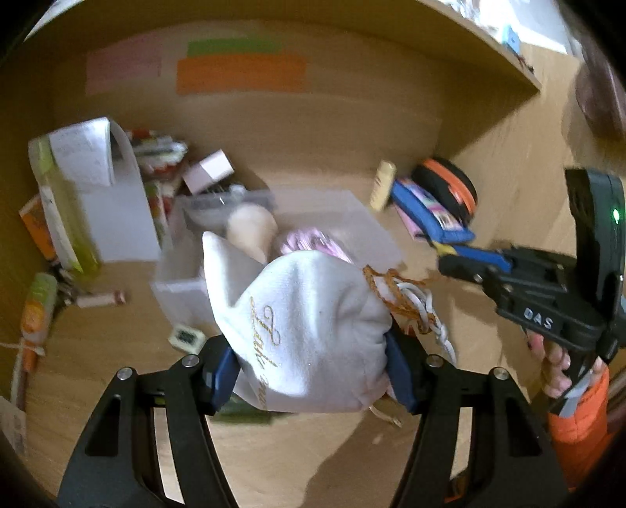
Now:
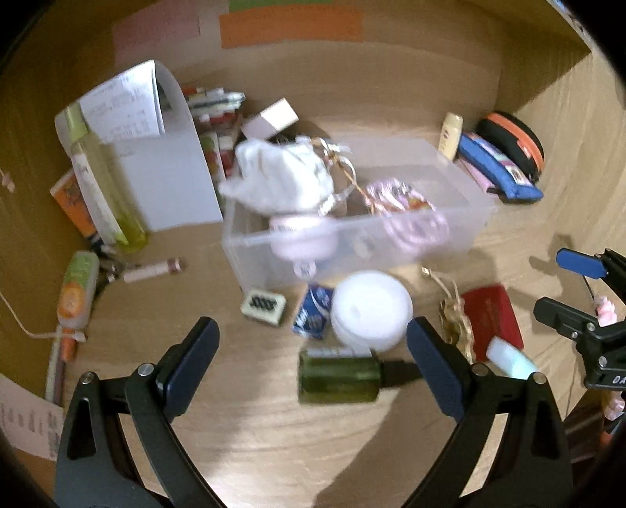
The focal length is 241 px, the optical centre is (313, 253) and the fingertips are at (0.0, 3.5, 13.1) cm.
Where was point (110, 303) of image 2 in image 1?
[66, 324]
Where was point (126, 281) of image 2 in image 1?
[79, 306]
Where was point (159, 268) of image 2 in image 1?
[107, 298]
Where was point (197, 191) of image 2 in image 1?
[141, 233]
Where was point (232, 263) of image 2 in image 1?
[161, 303]
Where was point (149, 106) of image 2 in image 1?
[103, 159]
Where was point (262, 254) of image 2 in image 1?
[183, 299]
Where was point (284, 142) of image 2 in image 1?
[219, 193]
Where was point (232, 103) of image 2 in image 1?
[175, 154]
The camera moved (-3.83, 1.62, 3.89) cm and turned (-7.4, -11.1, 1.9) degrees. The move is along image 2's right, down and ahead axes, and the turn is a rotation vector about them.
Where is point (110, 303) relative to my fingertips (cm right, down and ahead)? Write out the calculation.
In image 1: (66, 324)
Lens distortion: too large to triangulate
Depth by eye: about 20.8 cm
Right of the camera: about -24.3 cm
Down from the camera: about 6.1 cm
Offset = (right, down, depth) - fingertips = (-24.3, 6.1, 20.8) - (0.0, 3.5, 13.1) = (-24.3, 2.6, 7.7) cm
Would the fingertips close on that exact spot? no
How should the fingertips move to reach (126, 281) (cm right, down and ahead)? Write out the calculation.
In image 1: (79, 306)
Lens distortion: too large to triangulate
Depth by eye: about 22.0 cm
Right of the camera: about -22.1 cm
Down from the camera: about 3.4 cm
Offset = (right, down, depth) - fingertips = (-22.1, 3.4, 22.0) - (0.0, 3.5, 13.1) = (-22.1, -0.1, 8.9) cm
Would the fingertips close on that exact spot? no
